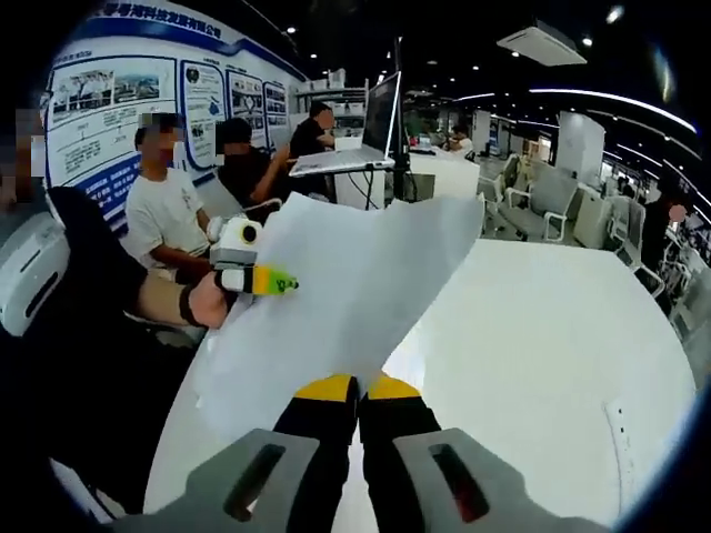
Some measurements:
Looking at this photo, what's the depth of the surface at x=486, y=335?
Approx. 277 mm
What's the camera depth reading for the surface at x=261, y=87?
Approx. 2322 mm
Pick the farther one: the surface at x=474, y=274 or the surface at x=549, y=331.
The surface at x=474, y=274
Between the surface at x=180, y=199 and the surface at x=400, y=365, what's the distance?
Approx. 1115 mm
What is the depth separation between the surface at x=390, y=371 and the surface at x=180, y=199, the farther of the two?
Approx. 570 mm
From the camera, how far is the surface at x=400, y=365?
Approx. 252 mm
